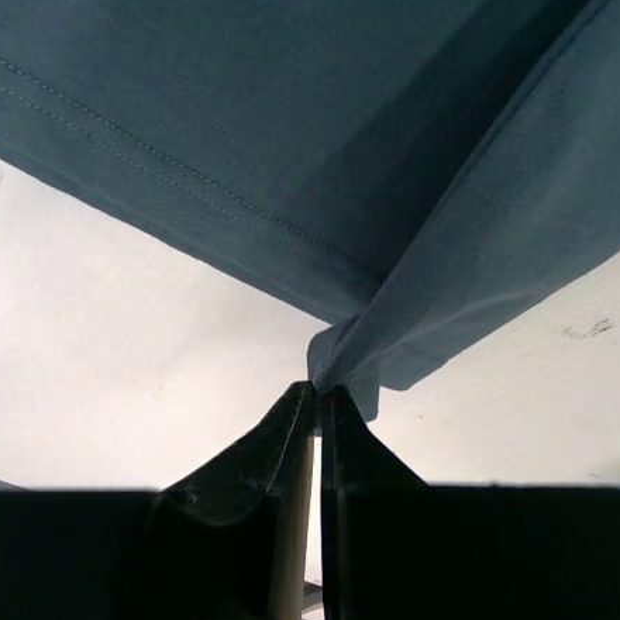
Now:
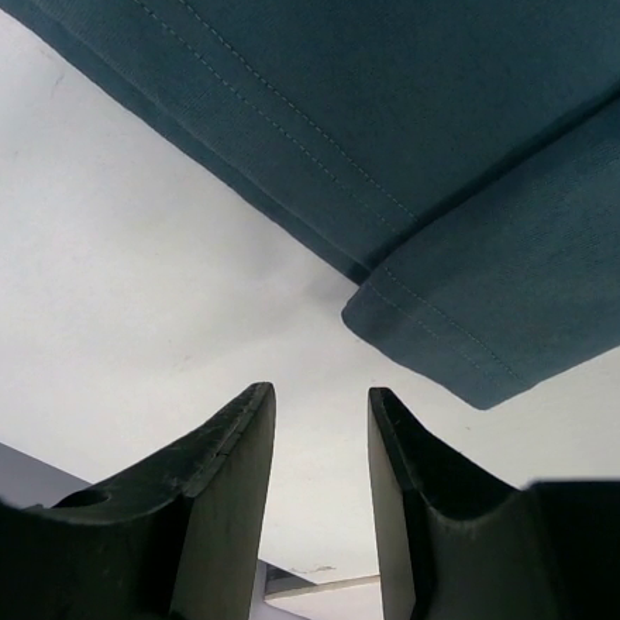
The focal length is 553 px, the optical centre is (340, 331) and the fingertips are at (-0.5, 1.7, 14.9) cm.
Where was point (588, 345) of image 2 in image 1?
[485, 325]
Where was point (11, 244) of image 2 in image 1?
out of view
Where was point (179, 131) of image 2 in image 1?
[103, 201]
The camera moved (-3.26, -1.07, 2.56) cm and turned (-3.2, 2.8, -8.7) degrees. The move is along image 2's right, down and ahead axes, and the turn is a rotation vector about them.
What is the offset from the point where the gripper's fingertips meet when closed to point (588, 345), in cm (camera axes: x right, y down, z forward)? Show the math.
In image 1: (485, 325)
Lens distortion: small
Without the rotation = (485, 325) rotated by (3.2, -2.8, 8.7) degrees = (458, 314)
Shift in x = 458 − 588 = -130 px
Pixels from centre = 458 − 340 = 118 px
Depth = (focal length × move right − pixels from centre × move ahead) ÷ shift = (553 × (-3.26) − 118 × 2.56) ÷ (-130) = (-1802.78 − 302.08) ÷ (-130) = -2104.86 ÷ (-130) = 16.2 cm
Right of the camera = (x − centre x) × depth ÷ focal length = (588 − 340) × 16.2 ÷ 553 = 7.3 cm
Down from the camera = (y − centre y) × depth ÷ focal length = (345 − 331) × 16.2 ÷ 553 = 0.4 cm
Offset = (right, down, depth) − fingertips = (7.3, 0.4, 16.2) − (-0.5, 1.7, 14.9) = (7.8, -1.3, 1.3) cm
If I closed now, would that point be between the fingertips? no
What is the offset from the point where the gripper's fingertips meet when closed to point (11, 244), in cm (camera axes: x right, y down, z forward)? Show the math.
In image 1: out of view, so can't triangulate
Estimated depth ≈ 16.5 cm
Right of the camera = (x − centre x) × depth ÷ focal length = (11 − 340) × 16.5 ÷ 553 = -9.8 cm
Down from the camera = (y − centre y) × depth ÷ focal length = (244 − 331) × 16.5 ÷ 553 = -2.6 cm
Offset = (right, down, depth) − fingertips = (-9.8, -2.6, 16.5) − (-0.5, 1.7, 14.9) = (-9.3, -4.3, 1.6) cm
If I closed now, would that point be between the fingertips? no
